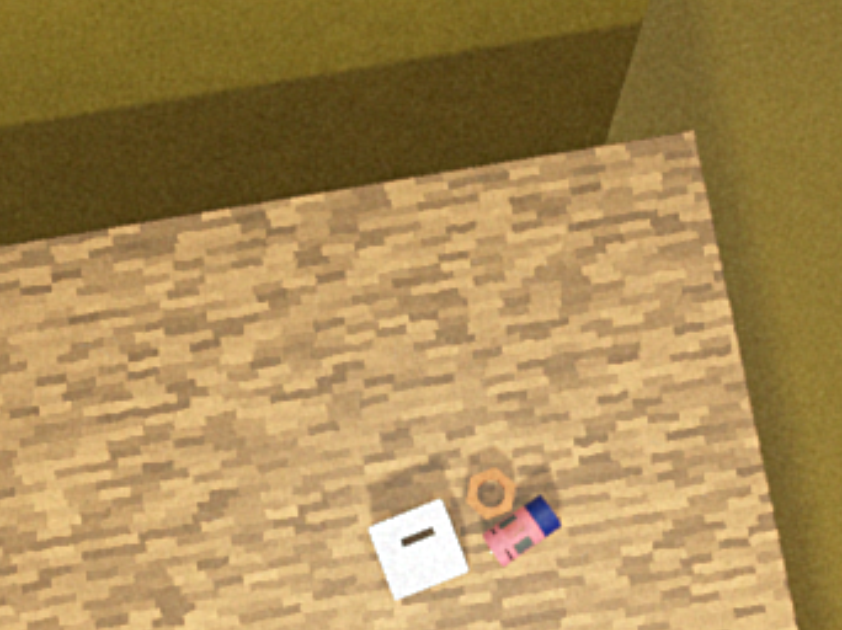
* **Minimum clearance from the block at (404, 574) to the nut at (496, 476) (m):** 0.019 meters
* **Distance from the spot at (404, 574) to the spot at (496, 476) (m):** 0.112 meters
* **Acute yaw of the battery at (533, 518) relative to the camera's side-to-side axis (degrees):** 34 degrees
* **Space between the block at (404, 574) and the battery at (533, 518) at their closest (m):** 0.020 meters
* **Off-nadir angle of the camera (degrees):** 13 degrees
